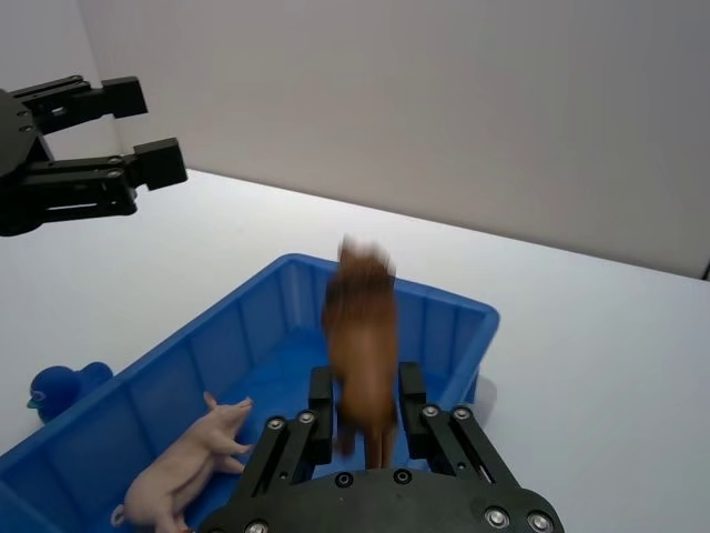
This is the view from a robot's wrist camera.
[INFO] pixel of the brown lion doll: <362, 328>
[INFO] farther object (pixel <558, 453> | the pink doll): pixel <558, 453>
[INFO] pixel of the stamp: not in frame
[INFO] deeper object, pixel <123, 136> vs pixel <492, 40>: pixel <123, 136>
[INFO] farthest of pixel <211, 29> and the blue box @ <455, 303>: pixel <211, 29>
